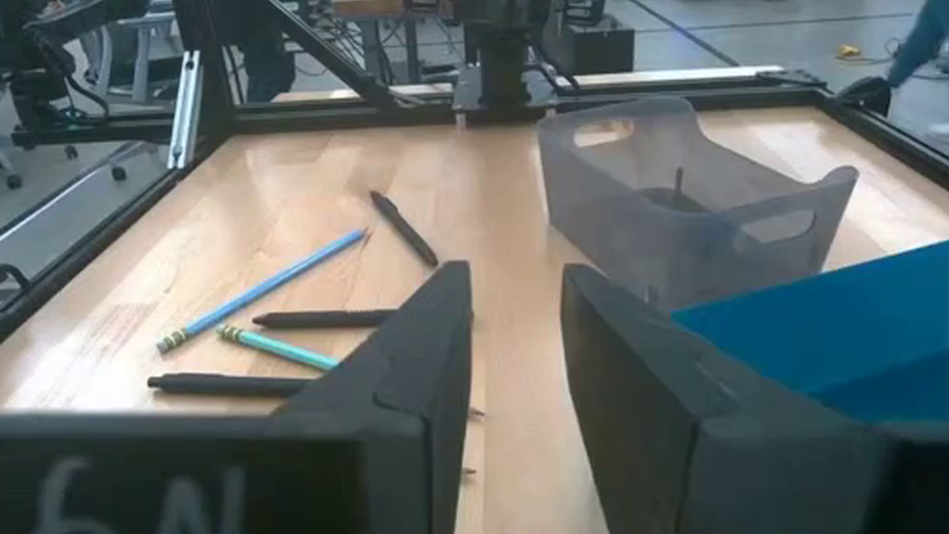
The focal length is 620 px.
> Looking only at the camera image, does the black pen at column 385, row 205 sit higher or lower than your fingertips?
The black pen at column 385, row 205 is higher in the camera image.
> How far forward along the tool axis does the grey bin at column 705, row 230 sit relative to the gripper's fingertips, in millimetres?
212 millimetres more.
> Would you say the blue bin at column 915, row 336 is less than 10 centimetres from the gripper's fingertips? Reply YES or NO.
NO
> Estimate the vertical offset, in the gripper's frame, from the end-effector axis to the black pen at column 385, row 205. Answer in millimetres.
You'd move 140 millimetres down.
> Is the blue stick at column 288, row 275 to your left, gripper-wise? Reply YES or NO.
YES
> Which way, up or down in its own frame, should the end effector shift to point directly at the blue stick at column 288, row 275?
Go down.
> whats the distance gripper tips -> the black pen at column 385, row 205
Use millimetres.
About 438 millimetres.
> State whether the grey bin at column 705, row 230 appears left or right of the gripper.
Right, as far as I can tell.
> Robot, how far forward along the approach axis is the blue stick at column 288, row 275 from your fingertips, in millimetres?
About 305 millimetres along the axis.
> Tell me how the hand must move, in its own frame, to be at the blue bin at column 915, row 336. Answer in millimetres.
Shift 233 millimetres right, 126 millimetres down and 181 millimetres forward.
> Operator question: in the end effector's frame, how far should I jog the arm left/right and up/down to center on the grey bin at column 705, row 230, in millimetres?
Shift 126 millimetres right and 78 millimetres down.
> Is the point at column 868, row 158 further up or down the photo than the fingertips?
The point at column 868, row 158 is further up in the photo.
